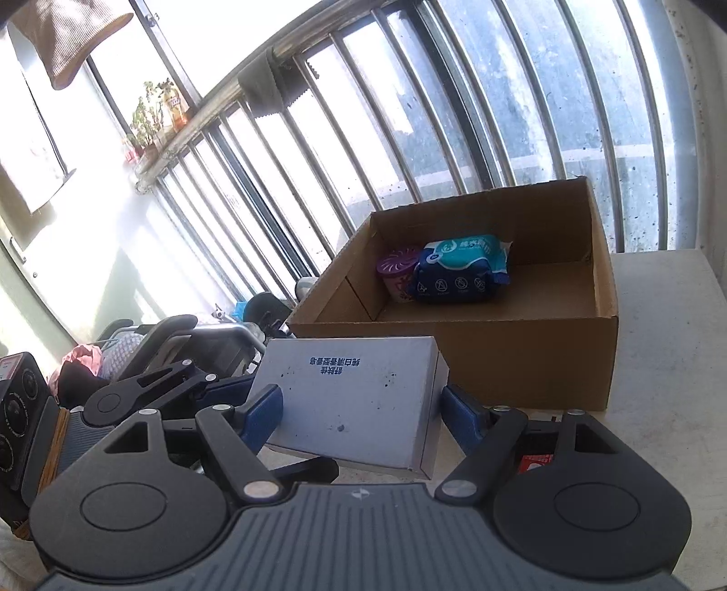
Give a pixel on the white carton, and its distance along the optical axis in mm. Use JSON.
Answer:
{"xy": [354, 400], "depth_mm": 119}

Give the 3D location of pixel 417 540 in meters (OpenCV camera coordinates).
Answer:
(0.008, 0.036, 0.043)

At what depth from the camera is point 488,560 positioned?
3.8 cm

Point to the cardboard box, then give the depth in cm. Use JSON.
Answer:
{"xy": [522, 355], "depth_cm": 23.4}

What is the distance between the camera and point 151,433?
0.067m

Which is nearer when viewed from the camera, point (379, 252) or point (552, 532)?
point (552, 532)

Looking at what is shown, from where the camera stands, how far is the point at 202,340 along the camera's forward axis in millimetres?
628

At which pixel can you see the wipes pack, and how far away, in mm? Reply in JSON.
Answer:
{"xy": [459, 268], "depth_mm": 415}

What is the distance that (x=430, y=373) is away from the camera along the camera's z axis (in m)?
0.116

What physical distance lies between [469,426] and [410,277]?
1.272 feet

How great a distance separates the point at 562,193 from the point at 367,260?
0.288m

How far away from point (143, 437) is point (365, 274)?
16.65 inches

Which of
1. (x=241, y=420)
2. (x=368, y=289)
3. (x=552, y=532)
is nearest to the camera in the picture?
(x=552, y=532)

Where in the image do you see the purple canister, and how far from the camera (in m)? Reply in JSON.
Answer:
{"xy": [395, 273], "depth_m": 0.473}

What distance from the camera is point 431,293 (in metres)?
0.449

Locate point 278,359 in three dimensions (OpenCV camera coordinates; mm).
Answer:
(-39, 20, 143)

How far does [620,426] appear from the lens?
0.720ft

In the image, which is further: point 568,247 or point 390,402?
point 568,247

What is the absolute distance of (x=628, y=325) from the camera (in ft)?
0.935

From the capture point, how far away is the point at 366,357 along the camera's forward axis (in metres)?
0.126

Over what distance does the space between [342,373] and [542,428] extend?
0.075 m
